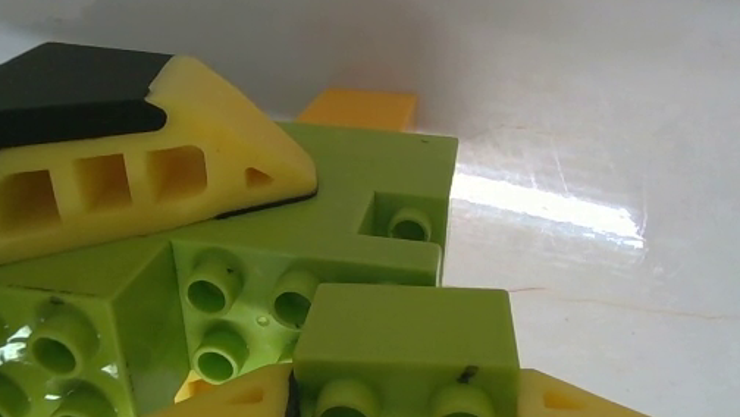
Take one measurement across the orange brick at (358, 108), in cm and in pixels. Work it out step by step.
Real size ≈ 3.4 cm
Opposite edges: (310, 104), (415, 113)
Size in the image = sqrt((415 - 310)^2 + (113 - 104)^2) = 105 px
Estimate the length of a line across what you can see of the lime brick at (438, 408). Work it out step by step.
Real size ≈ 3.0 cm
Opposite edges: (299, 402), (515, 412)
Size in the image = sqrt((515 - 299)^2 + (412 - 402)^2) = 216 px
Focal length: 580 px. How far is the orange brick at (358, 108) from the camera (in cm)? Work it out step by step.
Depth = focal length * real size / size in the image = 580 * 3.4 / 105 = 18.8 cm
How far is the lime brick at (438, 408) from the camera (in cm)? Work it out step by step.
Depth = focal length * real size / size in the image = 580 * 3.0 / 216 = 8.1 cm
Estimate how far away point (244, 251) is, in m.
0.101
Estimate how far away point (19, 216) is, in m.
0.094
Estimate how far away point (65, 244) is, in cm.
9.7
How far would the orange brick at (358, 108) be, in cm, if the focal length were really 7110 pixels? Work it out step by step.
Depth = focal length * real size / size in the image = 7110 * 3.4 / 105 = 230.2 cm
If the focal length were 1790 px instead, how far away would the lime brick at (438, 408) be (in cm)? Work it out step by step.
Depth = focal length * real size / size in the image = 1790 * 3.0 / 216 = 24.9 cm
